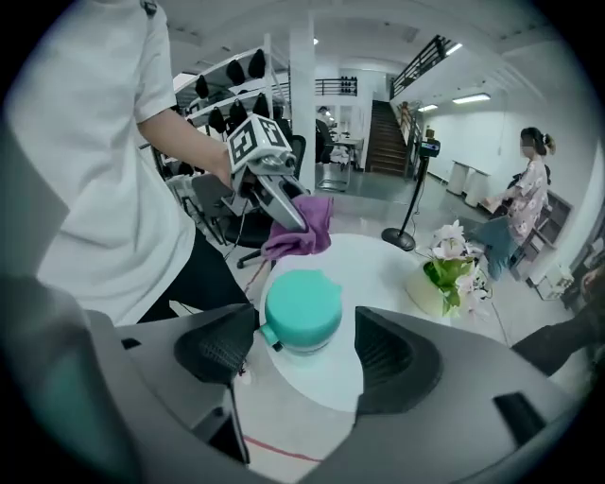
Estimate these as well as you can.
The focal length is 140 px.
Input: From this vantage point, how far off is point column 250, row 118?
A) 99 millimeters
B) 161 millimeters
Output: B) 161 millimeters
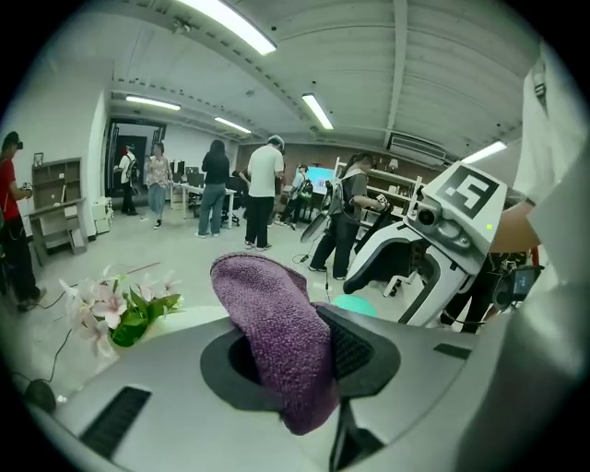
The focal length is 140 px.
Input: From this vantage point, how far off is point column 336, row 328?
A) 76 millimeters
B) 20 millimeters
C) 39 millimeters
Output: A) 76 millimeters
